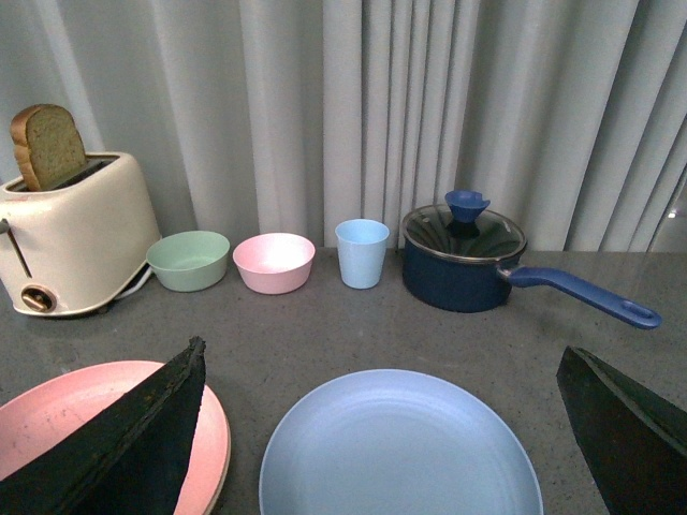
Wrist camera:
Input: In the gripper's own coordinates, how far up or down is the pink plate @ [46, 413] from its approach axis, in cm?
Output: 25.0 cm down
Input: Where does the long handle @ [614, 305] sit laterally compared with the fingertips, in cm?
Output: 26.6 cm to the right
Input: How far in front of the end effector tip, along its axis, is the light blue plate @ [378, 442], in cm?
Output: 18.1 cm
